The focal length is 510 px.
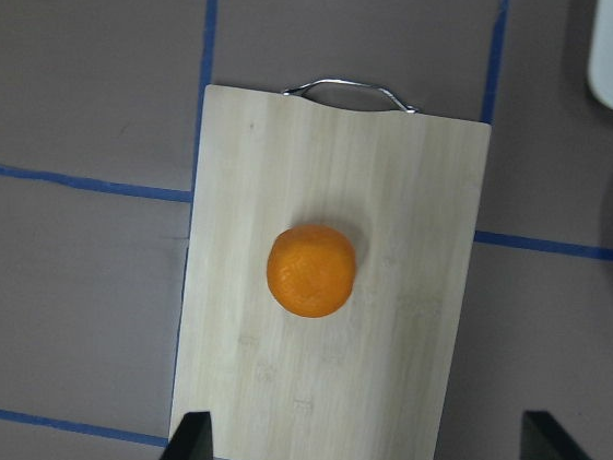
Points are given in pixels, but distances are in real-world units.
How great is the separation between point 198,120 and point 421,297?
0.809 feet

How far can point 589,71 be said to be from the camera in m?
0.405

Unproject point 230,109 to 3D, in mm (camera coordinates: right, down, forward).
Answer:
(-64, -101, 432)

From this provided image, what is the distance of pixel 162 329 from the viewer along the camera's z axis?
0.470m

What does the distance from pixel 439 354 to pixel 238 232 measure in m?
0.206

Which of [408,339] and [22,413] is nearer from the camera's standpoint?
[408,339]

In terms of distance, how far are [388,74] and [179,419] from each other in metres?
0.359

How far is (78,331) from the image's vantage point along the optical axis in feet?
1.566

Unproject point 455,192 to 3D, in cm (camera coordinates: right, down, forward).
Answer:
(12.4, -3.1, 42.2)

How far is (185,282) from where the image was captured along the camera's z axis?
0.462 m

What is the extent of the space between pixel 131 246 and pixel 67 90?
0.147m

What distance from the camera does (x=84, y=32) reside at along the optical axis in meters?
0.446

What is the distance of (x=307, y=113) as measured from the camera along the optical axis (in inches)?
16.79

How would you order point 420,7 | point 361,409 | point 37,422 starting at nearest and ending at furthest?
point 420,7 → point 361,409 → point 37,422

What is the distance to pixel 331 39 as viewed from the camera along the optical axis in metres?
0.429

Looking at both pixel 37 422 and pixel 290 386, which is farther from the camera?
pixel 37 422

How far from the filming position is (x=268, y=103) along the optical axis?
429mm

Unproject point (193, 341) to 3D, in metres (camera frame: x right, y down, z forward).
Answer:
(-0.101, 0.100, 0.456)

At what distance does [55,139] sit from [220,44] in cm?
17.0

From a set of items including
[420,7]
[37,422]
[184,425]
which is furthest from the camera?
[37,422]

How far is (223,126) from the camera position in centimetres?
43.4

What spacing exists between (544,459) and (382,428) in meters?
0.347

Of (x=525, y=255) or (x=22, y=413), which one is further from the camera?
(x=22, y=413)
